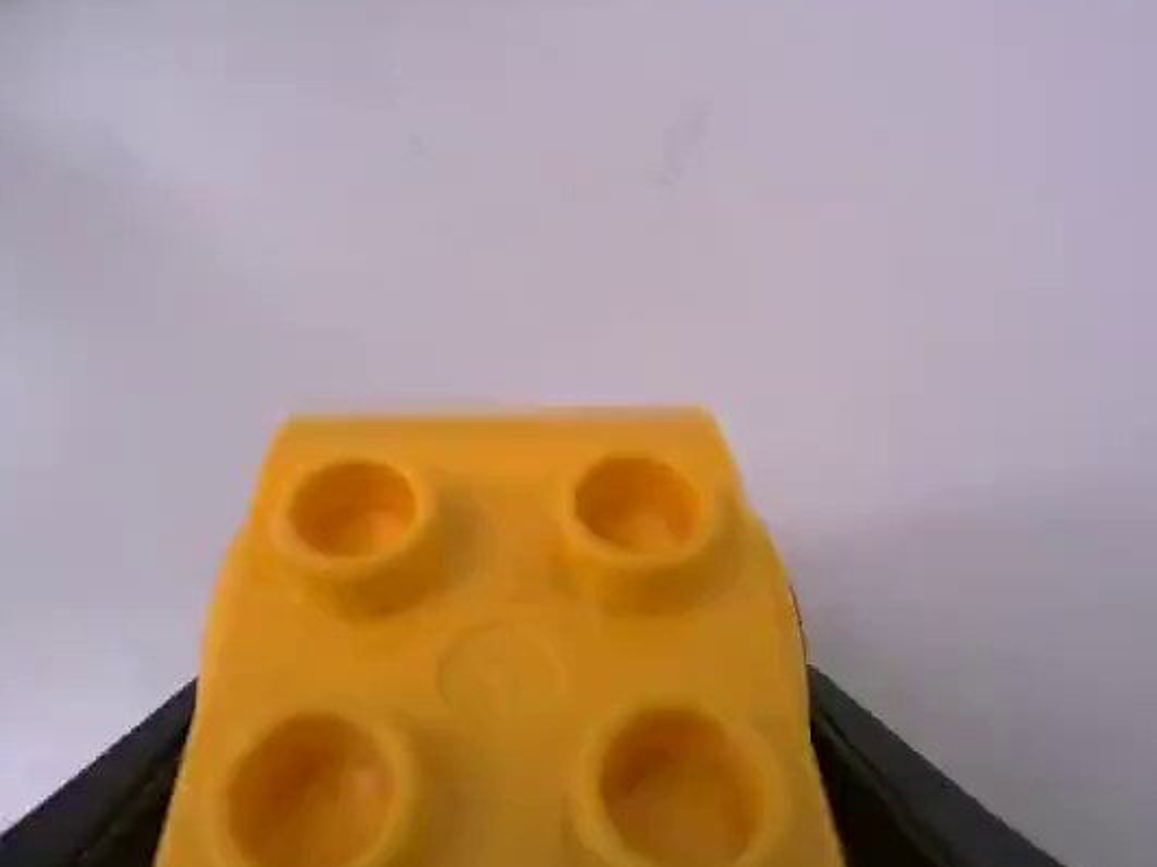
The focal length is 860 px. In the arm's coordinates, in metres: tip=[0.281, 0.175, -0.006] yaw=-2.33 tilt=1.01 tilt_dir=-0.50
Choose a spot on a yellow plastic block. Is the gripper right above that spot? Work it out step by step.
Yellow plastic block: at (504, 656)
Going straight down, the gripper lands at: (514, 717)
Gap right in the picture ≈ 0.013 m
Gap up in the picture ≈ 0.000 m
Picture right, in the arm's axes = (cos(yaw), sin(yaw)) = (cos(-2.33), sin(-2.33)) = (-0.688, -0.725)
Picture up, in the arm's axes = (-sin(yaw), cos(yaw)) = (0.725, -0.688)
Move = gap right · picture right + gap up · picture up = 0.013 · (-0.688, -0.725) + 0.000 · (0.725, -0.688) = (-0.009, -0.009) m
New position = tip + move = (0.281, 0.175) + (-0.009, -0.009) = (0.272, 0.166) m
Distance to move = √((-0.009)² + (-0.009)²) = 0.013 m
Lined up (within 0.02 m)? 0.013 < 0.02, so yes
